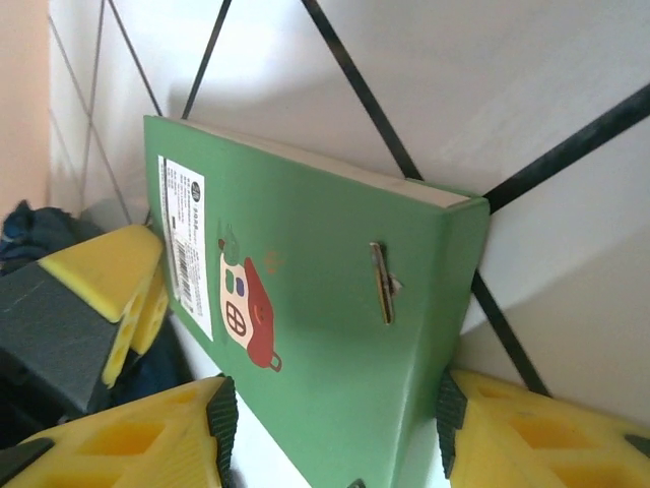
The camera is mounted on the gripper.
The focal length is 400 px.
[request] How far is the fingertip position from the green book? Give it in m. No need to be exact. Just the number.
[reply] 0.03
